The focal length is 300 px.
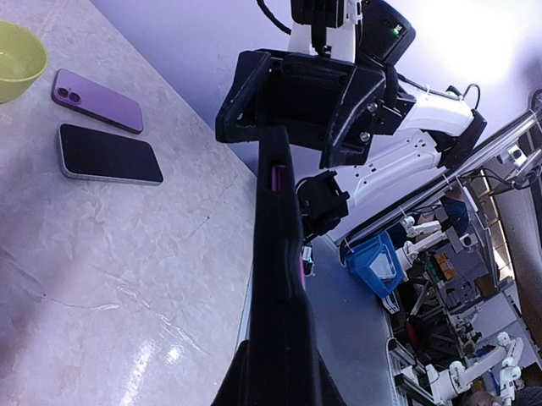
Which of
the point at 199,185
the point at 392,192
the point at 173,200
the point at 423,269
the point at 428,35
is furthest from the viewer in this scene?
the point at 423,269

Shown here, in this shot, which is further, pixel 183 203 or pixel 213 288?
pixel 183 203

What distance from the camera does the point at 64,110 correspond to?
29.3cm

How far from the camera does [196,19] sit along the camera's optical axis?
560 millimetres

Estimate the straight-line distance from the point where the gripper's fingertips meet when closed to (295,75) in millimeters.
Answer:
157

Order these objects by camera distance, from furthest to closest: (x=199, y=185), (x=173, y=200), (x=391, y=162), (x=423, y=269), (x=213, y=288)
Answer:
(x=423, y=269), (x=391, y=162), (x=199, y=185), (x=173, y=200), (x=213, y=288)

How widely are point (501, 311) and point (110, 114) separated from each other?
4.01m

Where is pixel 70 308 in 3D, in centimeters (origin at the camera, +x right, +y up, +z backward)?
(-16.2, -8.5, -19.3)

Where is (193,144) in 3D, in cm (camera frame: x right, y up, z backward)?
(-13.9, 10.5, -51.3)

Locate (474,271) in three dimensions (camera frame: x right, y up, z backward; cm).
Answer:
(264.0, -89.4, -321.6)

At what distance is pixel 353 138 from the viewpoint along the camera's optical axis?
0.20m

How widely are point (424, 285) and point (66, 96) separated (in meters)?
4.12

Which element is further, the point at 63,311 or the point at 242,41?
the point at 242,41

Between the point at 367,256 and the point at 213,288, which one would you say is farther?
the point at 367,256

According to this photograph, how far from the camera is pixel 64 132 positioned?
0.874 ft

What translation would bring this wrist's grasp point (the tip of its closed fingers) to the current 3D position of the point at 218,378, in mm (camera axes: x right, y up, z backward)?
(-57, -130, -175)

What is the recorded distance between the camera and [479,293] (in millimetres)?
2918

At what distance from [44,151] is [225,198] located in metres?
0.30

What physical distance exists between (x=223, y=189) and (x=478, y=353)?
3.32 m

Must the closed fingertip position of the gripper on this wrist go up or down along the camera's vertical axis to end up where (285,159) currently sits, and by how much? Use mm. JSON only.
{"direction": "up", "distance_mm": 66}

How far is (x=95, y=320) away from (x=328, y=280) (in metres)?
0.51

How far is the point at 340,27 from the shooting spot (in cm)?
17.5

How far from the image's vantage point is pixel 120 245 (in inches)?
10.77

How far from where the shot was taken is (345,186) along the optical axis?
1.601 feet

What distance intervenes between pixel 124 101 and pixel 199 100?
0.28 metres

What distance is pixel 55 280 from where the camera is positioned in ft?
0.64

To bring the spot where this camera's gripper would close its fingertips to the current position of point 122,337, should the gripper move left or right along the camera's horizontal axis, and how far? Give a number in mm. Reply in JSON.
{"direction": "left", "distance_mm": 130}
